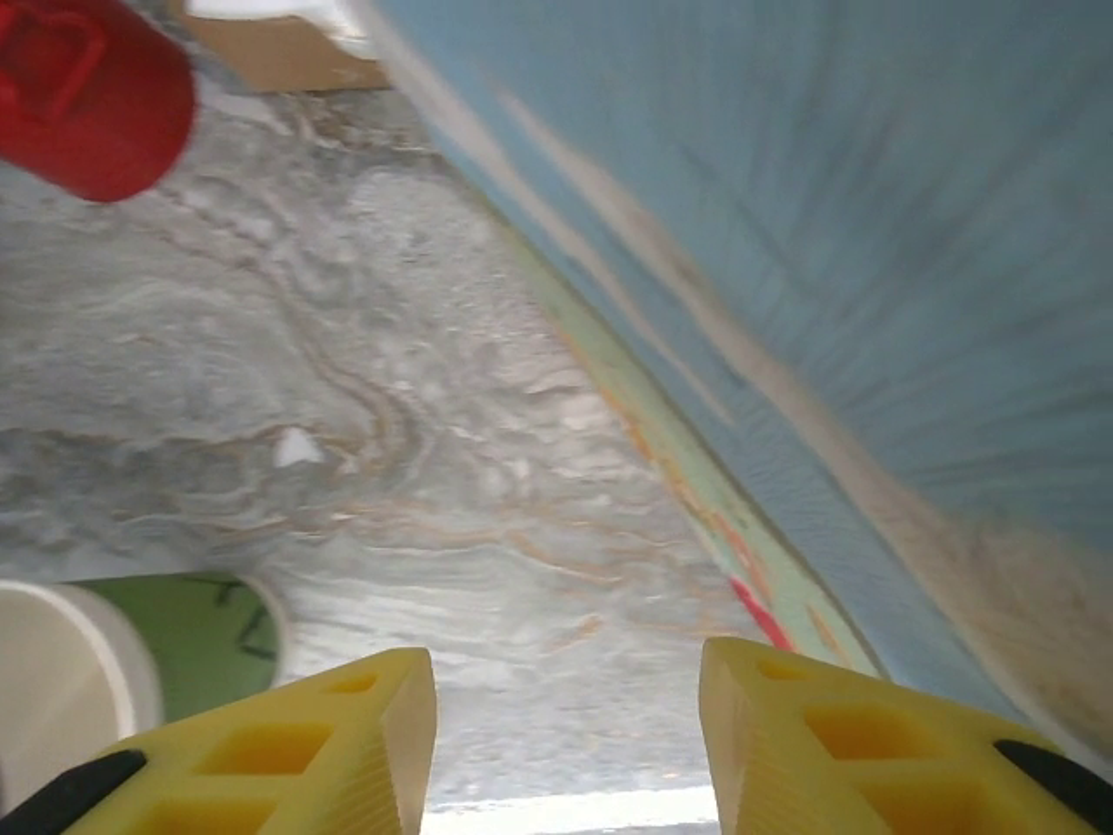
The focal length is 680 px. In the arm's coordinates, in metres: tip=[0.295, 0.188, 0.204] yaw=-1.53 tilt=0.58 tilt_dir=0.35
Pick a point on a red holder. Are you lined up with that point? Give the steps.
Red holder: at (87, 87)
Going straight down, the gripper lands at: (654, 554)
Offset right in the picture ≈ -0.216 m
Offset up in the picture ≈ 0.191 m
Picture right, in the arm's axes = (cos(yaw), sin(yaw)) = (cos(-1.53), sin(-1.53)) = (0.041, -0.999)
Picture up, in the arm's axes = (-sin(yaw), cos(yaw)) = (0.999, 0.041)
Move = offset right * picture right + offset up * picture up = -0.216 * (0.041, -0.999) + 0.191 * (0.999, 0.041) = (0.182, 0.224) m
Target = tip + move = (0.295, 0.188) + (0.182, 0.224) = (0.477, 0.412) m
Distance to move = sqrt(0.182^2 + 0.224^2) = 0.289 m
Lined up (within 0.02 m)? 0.289 >= 0.02, so no
